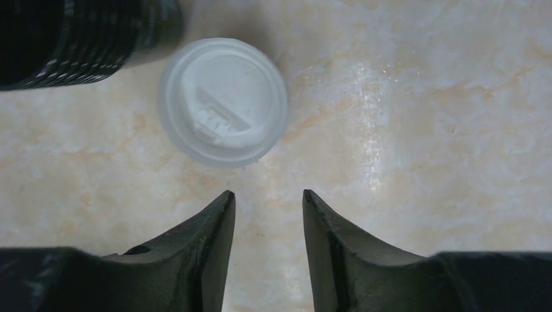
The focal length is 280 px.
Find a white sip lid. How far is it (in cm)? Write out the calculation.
Location: (223, 92)
Edges: (159, 100), (287, 104)
Apparent span = sqrt((287 - 159)**2 + (104 - 100)**2) = 128 px
Physical span ~ 9.3 cm
Distance from the camera = focal length * physical span / apparent span = 280 * 9.3 / 128 = 20.3 cm
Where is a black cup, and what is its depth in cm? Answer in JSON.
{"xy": [71, 40], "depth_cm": 11.1}
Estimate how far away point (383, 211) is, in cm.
27.3
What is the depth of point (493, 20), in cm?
21.4
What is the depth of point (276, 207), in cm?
28.1
